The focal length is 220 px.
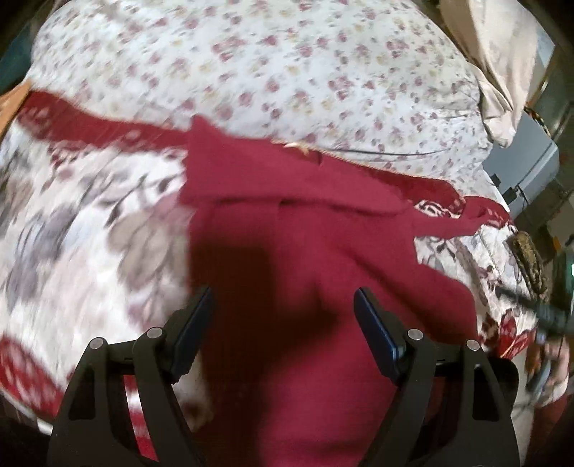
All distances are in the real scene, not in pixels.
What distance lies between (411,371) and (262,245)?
17.7cm

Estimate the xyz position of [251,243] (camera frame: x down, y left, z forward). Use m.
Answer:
(0.007, 0.032, 0.214)

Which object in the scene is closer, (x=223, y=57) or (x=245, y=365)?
(x=245, y=365)

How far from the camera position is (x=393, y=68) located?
1.294 ft

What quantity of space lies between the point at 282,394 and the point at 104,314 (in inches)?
6.33

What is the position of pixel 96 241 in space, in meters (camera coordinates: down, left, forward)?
(0.006, 0.185, 0.161)

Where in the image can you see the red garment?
[287, 222]

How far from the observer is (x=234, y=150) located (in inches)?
10.15

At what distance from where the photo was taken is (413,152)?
49.1 cm

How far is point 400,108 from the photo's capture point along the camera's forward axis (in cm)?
45.5

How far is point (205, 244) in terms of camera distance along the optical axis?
0.658ft

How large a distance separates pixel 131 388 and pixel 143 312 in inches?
2.67

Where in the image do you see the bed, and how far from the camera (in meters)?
[251,64], 0.336 meters

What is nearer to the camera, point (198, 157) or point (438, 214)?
point (198, 157)

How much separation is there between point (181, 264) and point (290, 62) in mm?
427

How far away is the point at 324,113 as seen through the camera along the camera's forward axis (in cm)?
41.0

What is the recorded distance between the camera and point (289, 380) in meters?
0.149

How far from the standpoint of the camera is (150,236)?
0.187 m

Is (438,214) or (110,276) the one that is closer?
(110,276)
